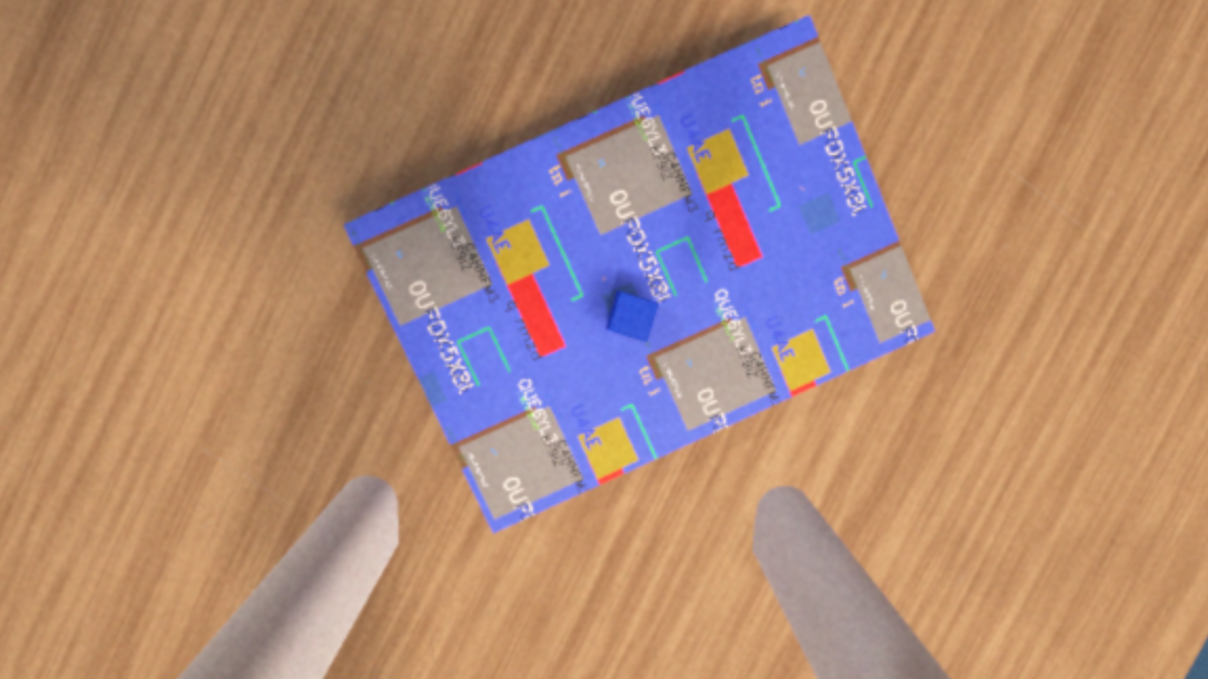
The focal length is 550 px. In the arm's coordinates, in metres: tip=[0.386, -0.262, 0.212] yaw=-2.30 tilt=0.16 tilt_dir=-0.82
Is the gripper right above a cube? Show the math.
Cube: pixel (632, 315)
Going straight down, the gripper lands at: (574, 415)
Offset right in the picture: about 0.022 m
Offset up in the picture: about 0.045 m
Picture right, in the arm's axes = (cos(yaw), sin(yaw)) = (cos(-2.30), sin(-2.30)) = (-0.666, -0.746)
Picture up, in the arm's axes = (-sin(yaw), cos(yaw)) = (0.746, -0.666)
Move = offset right * picture right + offset up * picture up = 0.022 * (-0.666, -0.746) + 0.045 * (0.746, -0.666) = (0.019, -0.046) m
New position = tip + move = (0.386, -0.262) + (0.019, -0.046) = (0.405, -0.308) m
Distance to move = sqrt(0.019^2 + (-0.046)^2) = 0.050 m
Lined up (within 0.02 m)? 0.050 >= 0.02, so no
